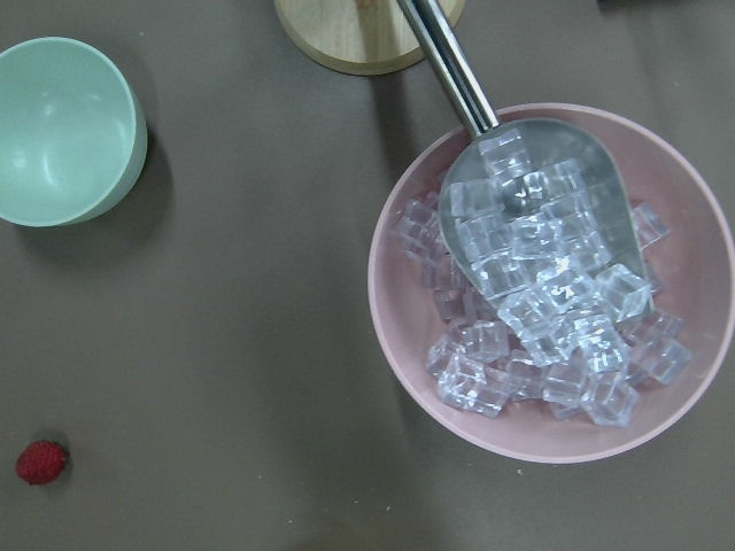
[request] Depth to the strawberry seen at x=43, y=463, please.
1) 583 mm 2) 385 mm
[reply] 2) 385 mm
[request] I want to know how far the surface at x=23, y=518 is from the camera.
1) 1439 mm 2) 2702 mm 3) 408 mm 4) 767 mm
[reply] 3) 408 mm
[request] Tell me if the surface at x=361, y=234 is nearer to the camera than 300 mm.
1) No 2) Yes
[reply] 1) No
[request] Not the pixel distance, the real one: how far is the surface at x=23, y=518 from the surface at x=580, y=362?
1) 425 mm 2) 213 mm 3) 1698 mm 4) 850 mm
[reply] 1) 425 mm
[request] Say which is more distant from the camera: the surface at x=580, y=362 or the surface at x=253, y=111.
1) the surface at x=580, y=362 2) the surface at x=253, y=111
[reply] 2) the surface at x=253, y=111
